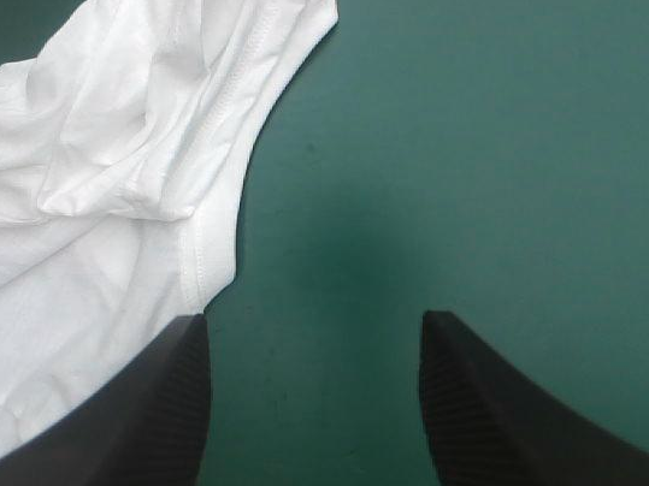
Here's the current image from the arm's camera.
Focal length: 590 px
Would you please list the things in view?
White cloth, green surface, two gripper fingers
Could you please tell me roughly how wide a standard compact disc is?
A standard compact disc is about 12 centimetres across.
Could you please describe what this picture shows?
A crumpled white piece of fabric with stitched edges lies on a plain dark green surface, with two dark gripper fingers at the bottom of the view.
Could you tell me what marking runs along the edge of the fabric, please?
A line of stitching runs along its hem.
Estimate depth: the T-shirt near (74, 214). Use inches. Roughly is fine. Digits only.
12
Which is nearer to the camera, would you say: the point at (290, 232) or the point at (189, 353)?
point at (189, 353)
